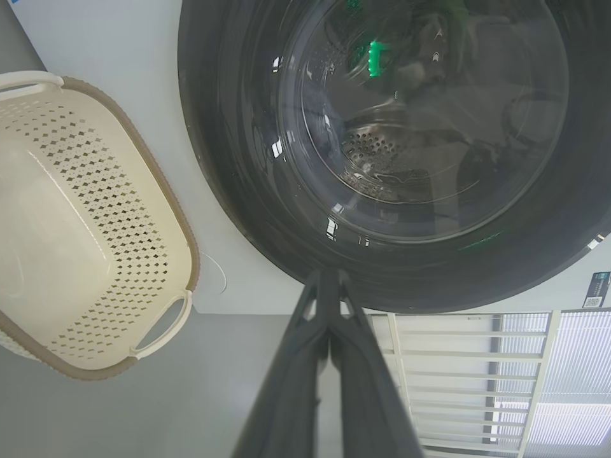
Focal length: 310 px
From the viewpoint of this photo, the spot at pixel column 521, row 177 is 32 centimeters away.
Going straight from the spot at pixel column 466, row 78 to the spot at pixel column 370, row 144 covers 13 centimeters.
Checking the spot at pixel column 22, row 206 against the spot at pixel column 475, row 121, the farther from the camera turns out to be the spot at pixel column 22, row 206.
